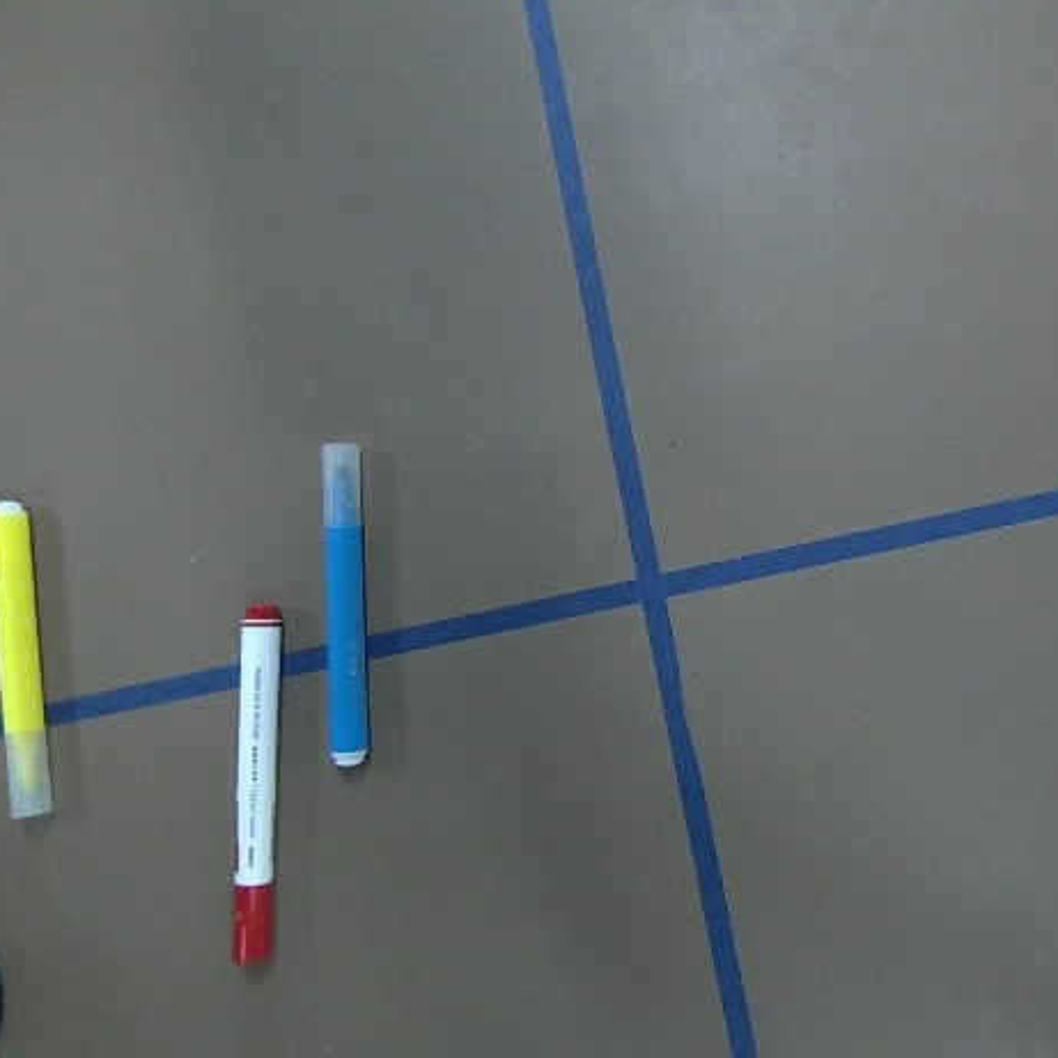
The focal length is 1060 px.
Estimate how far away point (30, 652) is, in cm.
44.9
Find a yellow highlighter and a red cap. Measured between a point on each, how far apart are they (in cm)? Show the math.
Yellow highlighter: at (10, 529), depth ~ 45.0 cm
Red cap: at (253, 909), depth ~ 42.7 cm
Difference in the image plane ~ 19.0 cm
Depth difference = 45.0 - 42.7 = 2.3 cm
Distance = sqrt(difference in the image plane**2 + depth difference**2) = sqrt(19.0**2 + 2.3**2) = 19.1 cm
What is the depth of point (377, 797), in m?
0.440
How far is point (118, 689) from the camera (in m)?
0.451
